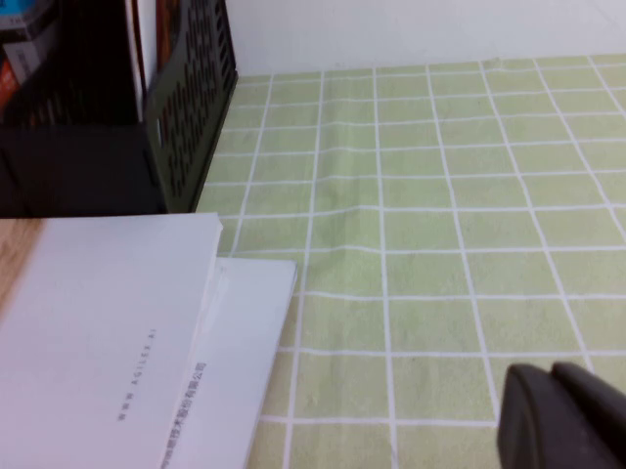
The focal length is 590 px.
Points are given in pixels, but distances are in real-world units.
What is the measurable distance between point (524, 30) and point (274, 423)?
40.5 cm

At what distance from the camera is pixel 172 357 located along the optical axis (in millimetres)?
273

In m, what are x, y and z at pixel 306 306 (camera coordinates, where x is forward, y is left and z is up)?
(0.327, -0.001, -0.036)

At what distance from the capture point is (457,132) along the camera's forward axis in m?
0.444

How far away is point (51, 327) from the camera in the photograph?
11.44 inches

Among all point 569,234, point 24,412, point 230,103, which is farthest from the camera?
point 230,103

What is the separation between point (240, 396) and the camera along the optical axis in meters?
0.281

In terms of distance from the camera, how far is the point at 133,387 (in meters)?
0.262

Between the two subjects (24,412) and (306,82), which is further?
(306,82)

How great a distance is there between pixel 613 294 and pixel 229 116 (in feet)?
1.034

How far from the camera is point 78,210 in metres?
0.342

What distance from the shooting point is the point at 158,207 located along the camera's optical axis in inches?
13.34

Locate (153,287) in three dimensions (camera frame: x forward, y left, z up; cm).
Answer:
(30.5, 7.8, -2.4)

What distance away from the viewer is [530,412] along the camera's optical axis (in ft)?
0.311

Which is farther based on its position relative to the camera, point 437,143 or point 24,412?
point 437,143

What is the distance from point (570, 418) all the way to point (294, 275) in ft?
0.827

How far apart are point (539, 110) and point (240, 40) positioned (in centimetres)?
25.9

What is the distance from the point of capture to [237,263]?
0.341m

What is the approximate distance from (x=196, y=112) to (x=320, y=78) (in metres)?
0.160

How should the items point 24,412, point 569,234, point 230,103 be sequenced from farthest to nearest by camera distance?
point 230,103
point 569,234
point 24,412

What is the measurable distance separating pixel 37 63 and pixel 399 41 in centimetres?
30.0

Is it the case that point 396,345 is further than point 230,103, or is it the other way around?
point 230,103

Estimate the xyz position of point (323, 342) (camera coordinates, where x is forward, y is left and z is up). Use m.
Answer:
(0.308, -0.009, -0.053)
